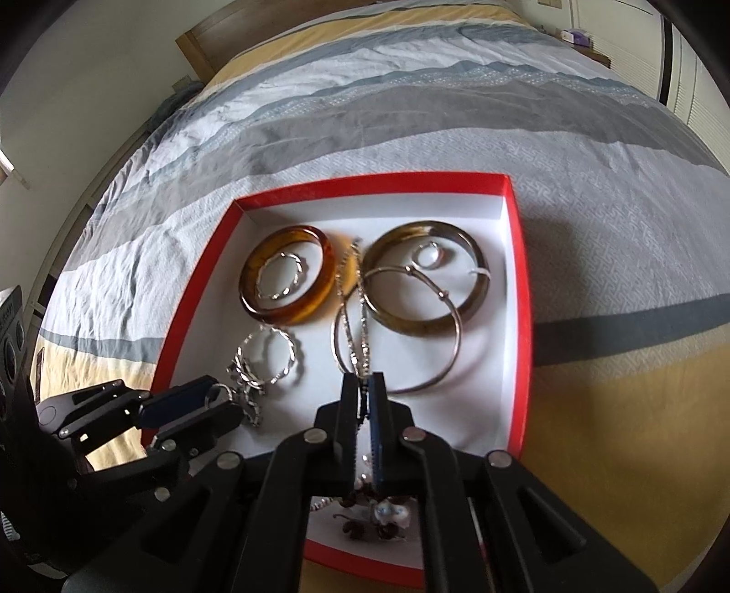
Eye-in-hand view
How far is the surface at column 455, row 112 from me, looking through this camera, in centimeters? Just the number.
22.5
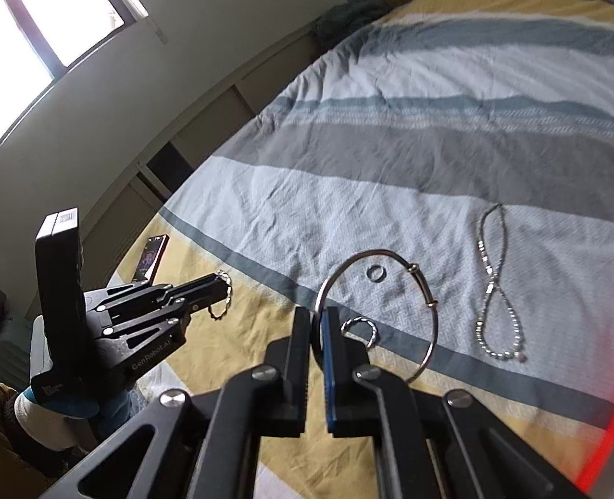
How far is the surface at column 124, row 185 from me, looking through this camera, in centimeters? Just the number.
108.7
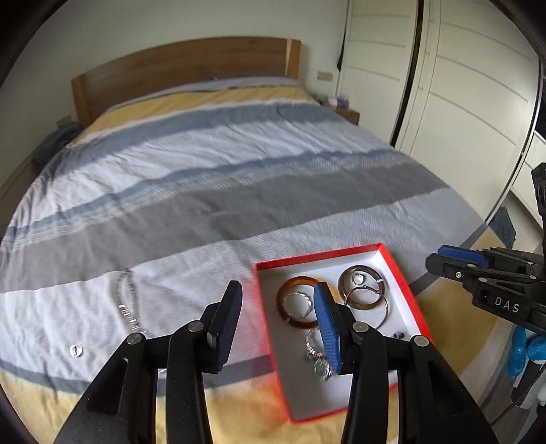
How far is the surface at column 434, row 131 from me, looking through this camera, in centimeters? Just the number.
97.9
